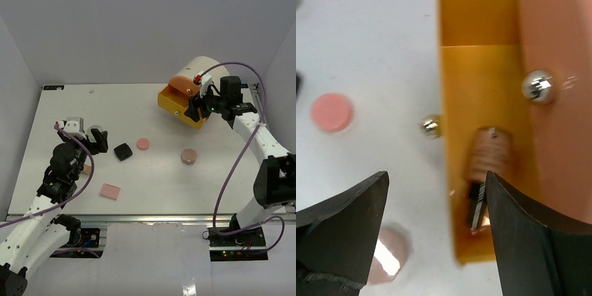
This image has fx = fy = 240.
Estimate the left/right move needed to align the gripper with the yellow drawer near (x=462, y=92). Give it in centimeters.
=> 2.2 right
